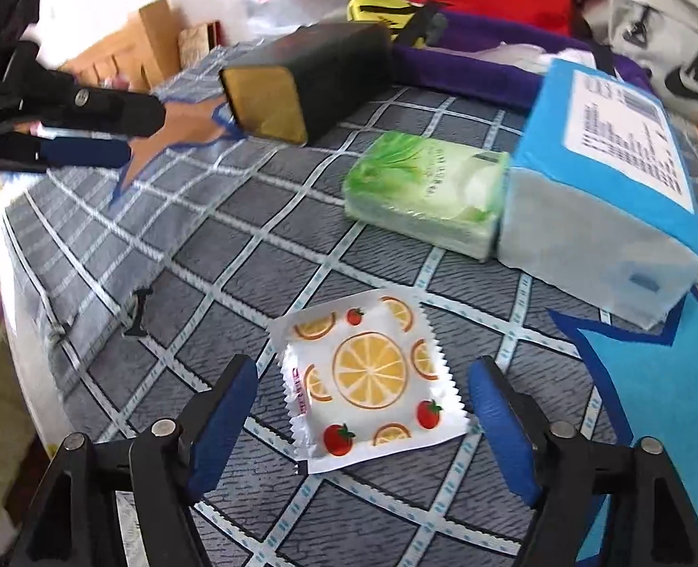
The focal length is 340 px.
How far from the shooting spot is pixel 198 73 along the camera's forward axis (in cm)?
37.2

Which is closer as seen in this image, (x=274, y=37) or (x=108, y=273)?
(x=108, y=273)

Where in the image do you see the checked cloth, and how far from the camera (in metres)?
(257, 282), 0.156 metres

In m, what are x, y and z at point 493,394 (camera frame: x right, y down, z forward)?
(0.042, 0.033, 0.089)

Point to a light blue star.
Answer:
[686,392]

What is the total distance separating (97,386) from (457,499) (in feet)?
0.555

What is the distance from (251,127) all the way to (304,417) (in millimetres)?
216

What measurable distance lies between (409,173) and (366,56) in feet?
0.441

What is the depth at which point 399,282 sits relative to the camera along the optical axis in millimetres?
145

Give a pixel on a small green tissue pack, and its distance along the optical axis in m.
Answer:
[425, 194], 0.145 m

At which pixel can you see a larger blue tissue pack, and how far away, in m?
(609, 183), 0.091 m

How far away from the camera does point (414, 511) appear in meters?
0.094

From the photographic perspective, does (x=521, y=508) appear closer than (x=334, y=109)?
Yes

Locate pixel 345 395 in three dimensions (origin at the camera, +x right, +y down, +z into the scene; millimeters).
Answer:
(-2, 40, 118)

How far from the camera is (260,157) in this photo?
0.714 feet

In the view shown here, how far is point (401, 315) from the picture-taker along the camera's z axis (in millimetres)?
129

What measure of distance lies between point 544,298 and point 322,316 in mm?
96

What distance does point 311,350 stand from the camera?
5.07 inches

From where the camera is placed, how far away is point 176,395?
0.422 feet

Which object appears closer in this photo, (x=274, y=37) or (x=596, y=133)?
(x=596, y=133)

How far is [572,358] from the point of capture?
11.0 centimetres

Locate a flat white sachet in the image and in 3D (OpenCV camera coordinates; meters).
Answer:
(373, 381), at (0.008, 0.035, 0.118)
